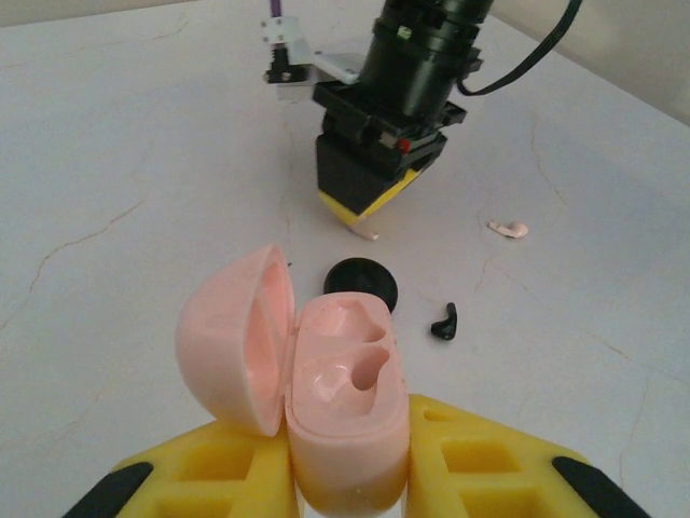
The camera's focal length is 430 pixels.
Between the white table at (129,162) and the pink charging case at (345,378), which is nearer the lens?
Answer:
the pink charging case
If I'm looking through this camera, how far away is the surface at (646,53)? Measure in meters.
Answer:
0.603 meters
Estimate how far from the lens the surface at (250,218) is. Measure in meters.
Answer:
0.317 meters
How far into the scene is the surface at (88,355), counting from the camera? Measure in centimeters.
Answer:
23.4 centimeters
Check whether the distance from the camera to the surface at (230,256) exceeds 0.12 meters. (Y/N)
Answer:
Y
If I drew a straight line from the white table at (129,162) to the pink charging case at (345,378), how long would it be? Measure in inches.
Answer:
12.6 inches
